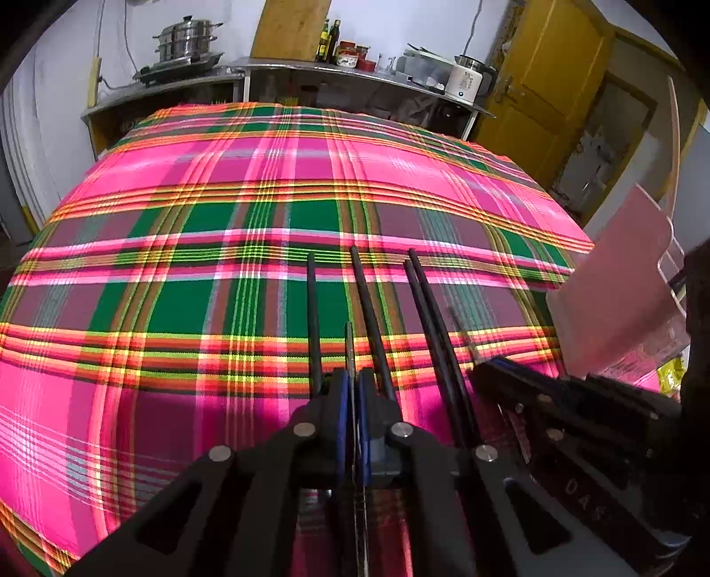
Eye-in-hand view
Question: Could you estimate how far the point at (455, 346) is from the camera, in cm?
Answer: Roughly 14.9 centimetres from the viewpoint.

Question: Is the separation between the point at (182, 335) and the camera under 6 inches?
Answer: Yes

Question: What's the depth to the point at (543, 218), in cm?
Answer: It's about 30.7 centimetres away.

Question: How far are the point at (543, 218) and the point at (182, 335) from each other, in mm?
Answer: My estimate is 432 millimetres.

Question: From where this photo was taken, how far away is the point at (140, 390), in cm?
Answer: 9.7 centimetres or so.

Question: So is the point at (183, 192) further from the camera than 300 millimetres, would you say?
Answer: No

